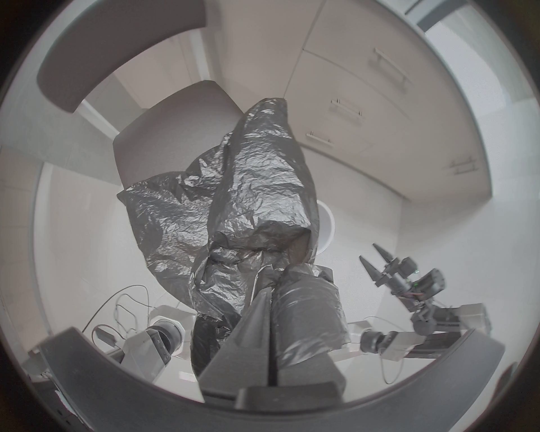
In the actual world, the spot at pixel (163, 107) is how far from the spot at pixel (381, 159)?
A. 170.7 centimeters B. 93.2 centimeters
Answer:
B
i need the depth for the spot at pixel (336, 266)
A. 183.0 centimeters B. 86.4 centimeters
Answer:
B
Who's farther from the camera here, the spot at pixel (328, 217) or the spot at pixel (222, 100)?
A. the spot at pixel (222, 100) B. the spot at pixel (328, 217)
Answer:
B
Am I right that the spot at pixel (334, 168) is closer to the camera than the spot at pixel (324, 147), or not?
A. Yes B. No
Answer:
B
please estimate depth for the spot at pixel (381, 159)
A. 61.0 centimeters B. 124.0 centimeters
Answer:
A
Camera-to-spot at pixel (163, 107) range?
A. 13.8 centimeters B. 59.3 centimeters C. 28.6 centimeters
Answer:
C
